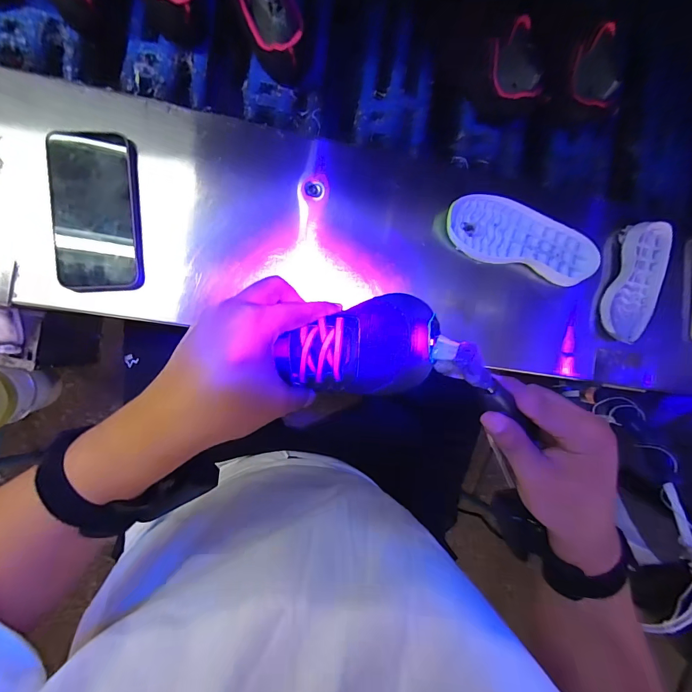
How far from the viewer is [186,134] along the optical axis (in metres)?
0.43

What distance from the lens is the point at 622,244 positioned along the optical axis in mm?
512

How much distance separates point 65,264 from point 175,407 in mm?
275

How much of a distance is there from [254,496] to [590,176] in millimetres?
635

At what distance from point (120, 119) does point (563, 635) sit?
66.6 cm

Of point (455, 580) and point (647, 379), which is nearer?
point (455, 580)

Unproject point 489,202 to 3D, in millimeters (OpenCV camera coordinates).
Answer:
(181, -181, 480)

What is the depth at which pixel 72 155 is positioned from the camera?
1.295ft

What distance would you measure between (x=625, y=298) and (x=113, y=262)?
0.64 metres

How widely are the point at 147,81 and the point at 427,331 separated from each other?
47.3 centimetres

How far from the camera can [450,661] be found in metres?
0.25

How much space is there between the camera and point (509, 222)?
485 millimetres

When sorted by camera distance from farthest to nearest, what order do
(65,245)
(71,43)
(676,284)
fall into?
(676,284)
(71,43)
(65,245)

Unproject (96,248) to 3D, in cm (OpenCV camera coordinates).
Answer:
(-26.4, -10.3, 40.3)

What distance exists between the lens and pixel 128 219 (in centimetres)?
40.7

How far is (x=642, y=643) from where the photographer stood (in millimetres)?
318

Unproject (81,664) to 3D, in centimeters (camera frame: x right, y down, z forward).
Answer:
(-15.5, 18.6, 22.2)

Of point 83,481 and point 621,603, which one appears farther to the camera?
point 621,603

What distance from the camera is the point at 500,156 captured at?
1.833ft

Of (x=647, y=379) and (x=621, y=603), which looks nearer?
(x=621, y=603)

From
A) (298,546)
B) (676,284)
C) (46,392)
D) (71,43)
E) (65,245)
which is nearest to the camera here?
(298,546)

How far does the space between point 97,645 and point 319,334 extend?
241 mm

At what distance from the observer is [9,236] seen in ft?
1.31
